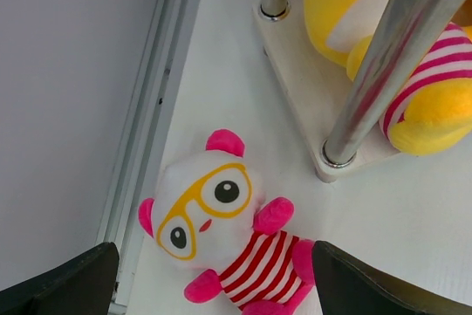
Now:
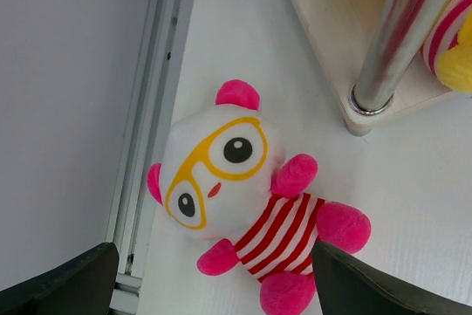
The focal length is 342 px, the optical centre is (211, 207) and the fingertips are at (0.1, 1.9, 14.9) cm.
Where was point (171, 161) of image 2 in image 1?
[165, 198]
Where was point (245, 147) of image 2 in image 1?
[233, 189]
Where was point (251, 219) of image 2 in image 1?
[235, 252]
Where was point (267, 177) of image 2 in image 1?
[250, 216]
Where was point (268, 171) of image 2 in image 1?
[251, 210]
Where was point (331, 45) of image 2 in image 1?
[306, 108]
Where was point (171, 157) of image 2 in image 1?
[166, 194]
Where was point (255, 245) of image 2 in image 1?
[238, 276]
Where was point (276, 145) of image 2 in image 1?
[258, 188]
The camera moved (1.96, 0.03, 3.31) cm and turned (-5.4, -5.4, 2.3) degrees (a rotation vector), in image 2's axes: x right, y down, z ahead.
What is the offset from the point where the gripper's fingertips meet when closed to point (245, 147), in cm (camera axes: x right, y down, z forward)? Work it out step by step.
Same point in image 1: (233, 189)
Lens distortion: small
Corrected for the turn = (233, 189) rotated by (5.4, 5.4, -2.3) degrees = (265, 154)
Parallax in x = 265 - 245 = 20 px
Pixels from centre = 265 - 211 = 54 px
Depth = (focal length · move right - pixels from centre · move ahead) / parallax = (342 · 1.96 - 54 · 3.31) / 20 = (670.32 - 178.74) / 20 = 491.58 / 20 = 24.6 cm
Right of the camera = (x - centre x) · depth / focal length = (245 - 211) · 24.6 / 342 = 2.4 cm
Down from the camera = (y - centre y) · depth / focal length = (147 - 207) · 24.6 / 342 = -4.3 cm
Offset = (right, down, depth) - fingertips = (2.4, -4.3, 24.6) - (0.1, 1.9, 14.9) = (2.3, -6.2, 9.7) cm
If I closed now, would that point be between the fingertips? no
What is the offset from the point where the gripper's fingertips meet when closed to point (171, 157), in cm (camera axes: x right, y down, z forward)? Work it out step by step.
Same point in image 1: (166, 194)
Lens distortion: small
Corrected for the turn = (166, 194) rotated by (5.4, 5.4, -2.3) degrees = (197, 163)
Parallax in x = 197 - 171 = 26 px
Pixels from centre = 197 - 211 = -14 px
Depth = (focal length · move right - pixels from centre · move ahead) / parallax = (342 · 1.96 - (-14) · 3.31) / 26 = (670.32 - (-46.34)) / 26 = 716.66 / 26 = 27.6 cm
Right of the camera = (x - centre x) · depth / focal length = (171 - 211) · 27.6 / 342 = -3.2 cm
Down from the camera = (y - centre y) · depth / focal length = (157 - 207) · 27.6 / 342 = -4.0 cm
Offset = (right, down, depth) - fingertips = (-3.2, -4.0, 27.6) - (0.1, 1.9, 14.9) = (-3.3, -5.9, 12.7) cm
If I closed now, would that point be between the fingertips? no
